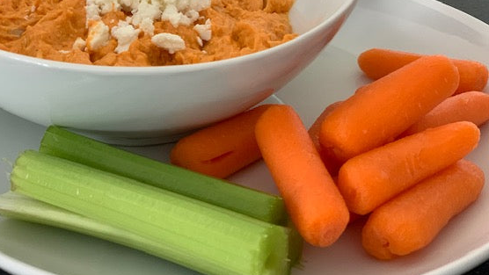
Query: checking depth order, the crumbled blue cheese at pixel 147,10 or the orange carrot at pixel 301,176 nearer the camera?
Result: The orange carrot
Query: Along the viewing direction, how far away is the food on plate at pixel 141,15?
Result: ~40.9 centimeters
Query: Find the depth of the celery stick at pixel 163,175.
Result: ~35.1 centimeters
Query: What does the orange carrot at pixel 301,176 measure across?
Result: ~1.6 centimeters
